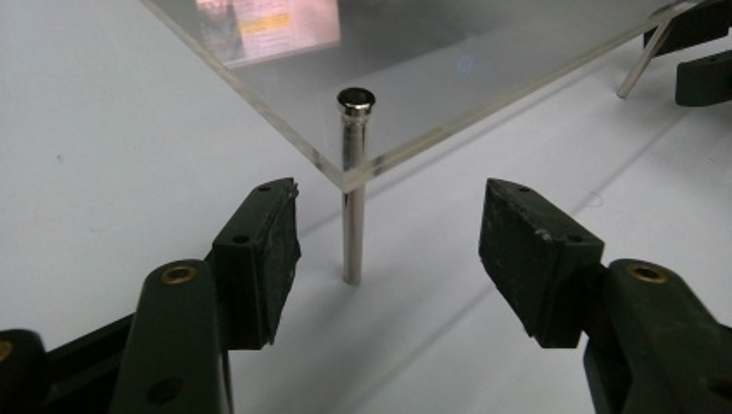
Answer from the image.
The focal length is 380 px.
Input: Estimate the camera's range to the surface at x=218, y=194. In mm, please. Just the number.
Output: 135
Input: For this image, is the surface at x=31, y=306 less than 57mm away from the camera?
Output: No.
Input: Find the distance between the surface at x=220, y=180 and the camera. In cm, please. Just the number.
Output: 13.8
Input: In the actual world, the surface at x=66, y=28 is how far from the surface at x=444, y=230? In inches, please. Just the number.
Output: 7.5
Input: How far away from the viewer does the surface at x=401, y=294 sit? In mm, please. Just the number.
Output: 125
